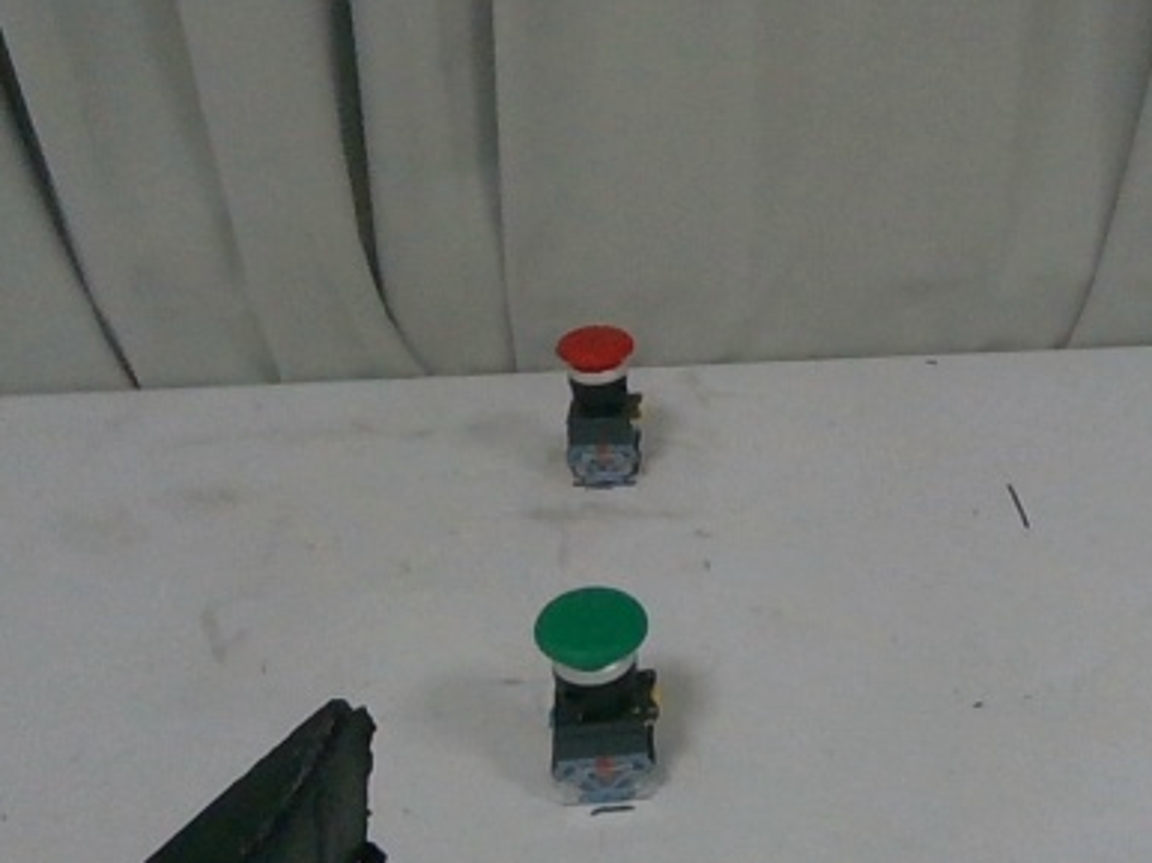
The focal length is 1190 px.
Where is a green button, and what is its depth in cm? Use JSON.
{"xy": [586, 631], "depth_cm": 39.6}
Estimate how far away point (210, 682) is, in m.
0.492
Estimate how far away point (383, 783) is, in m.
0.441
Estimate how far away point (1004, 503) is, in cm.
59.1
